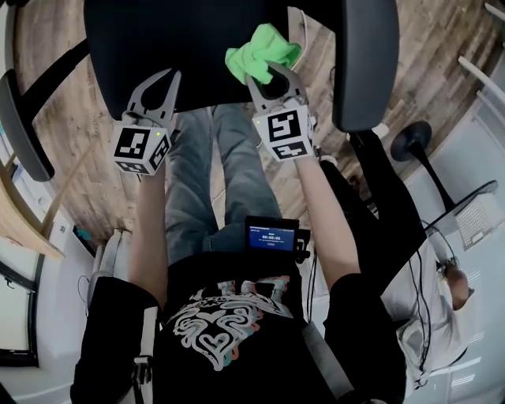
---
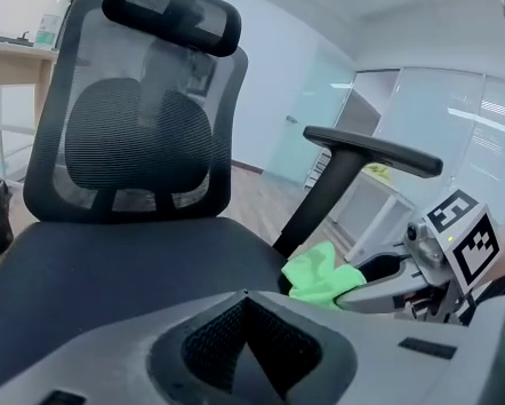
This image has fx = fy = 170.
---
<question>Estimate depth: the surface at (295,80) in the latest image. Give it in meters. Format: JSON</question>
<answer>{"result_m": 2.29}</answer>
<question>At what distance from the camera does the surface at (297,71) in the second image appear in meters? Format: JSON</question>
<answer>{"result_m": 2.23}</answer>
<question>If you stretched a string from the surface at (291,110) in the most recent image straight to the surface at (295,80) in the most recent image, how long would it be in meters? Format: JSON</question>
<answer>{"result_m": 0.46}</answer>
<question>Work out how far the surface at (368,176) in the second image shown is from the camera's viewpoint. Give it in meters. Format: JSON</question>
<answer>{"result_m": 1.43}</answer>
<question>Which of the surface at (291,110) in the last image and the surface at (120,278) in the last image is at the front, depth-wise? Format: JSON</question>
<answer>{"result": "surface at (120,278) in the last image"}</answer>
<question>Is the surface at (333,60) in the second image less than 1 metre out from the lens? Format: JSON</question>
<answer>{"result": false}</answer>
